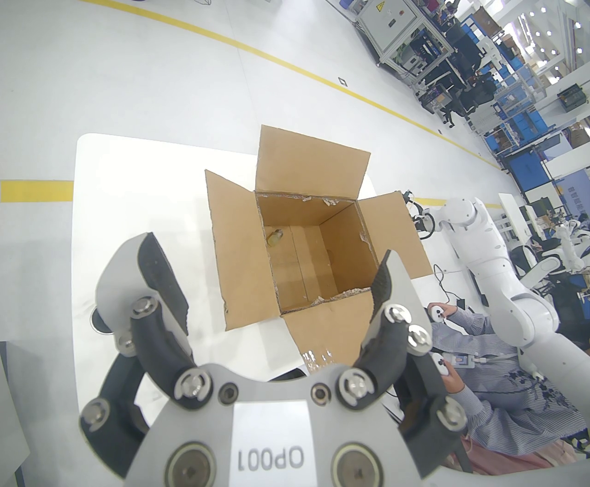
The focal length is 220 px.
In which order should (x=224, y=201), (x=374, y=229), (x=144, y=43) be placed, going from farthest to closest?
(x=144, y=43)
(x=374, y=229)
(x=224, y=201)

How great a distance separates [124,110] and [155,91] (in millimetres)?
264

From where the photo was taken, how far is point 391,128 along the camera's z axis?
3.106 meters

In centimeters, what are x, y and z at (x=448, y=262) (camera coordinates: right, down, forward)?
(203.9, 25.8, 260.2)

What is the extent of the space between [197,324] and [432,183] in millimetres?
3869

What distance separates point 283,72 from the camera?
2132 mm

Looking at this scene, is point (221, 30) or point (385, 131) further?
point (385, 131)

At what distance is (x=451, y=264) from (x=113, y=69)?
142.67 inches

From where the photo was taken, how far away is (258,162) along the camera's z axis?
15.88 inches

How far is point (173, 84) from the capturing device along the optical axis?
139.9cm

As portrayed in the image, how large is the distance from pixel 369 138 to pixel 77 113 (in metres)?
2.717

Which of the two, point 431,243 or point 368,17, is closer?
point 431,243

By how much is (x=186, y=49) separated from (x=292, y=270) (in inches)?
76.57

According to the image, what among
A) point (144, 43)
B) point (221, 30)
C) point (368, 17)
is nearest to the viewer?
point (144, 43)

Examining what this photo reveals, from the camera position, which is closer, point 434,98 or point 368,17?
point 368,17

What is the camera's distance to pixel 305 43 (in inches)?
104.19

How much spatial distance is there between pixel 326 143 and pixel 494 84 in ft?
23.206

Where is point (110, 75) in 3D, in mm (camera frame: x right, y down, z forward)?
(-989, -962, 1190)

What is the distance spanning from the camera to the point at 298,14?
287.8cm

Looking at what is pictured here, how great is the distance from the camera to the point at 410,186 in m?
2.781

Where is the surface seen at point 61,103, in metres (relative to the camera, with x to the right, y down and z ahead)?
(-1.101, -0.689, 1.001)

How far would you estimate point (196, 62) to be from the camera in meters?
1.570

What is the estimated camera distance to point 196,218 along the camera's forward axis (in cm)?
51.6
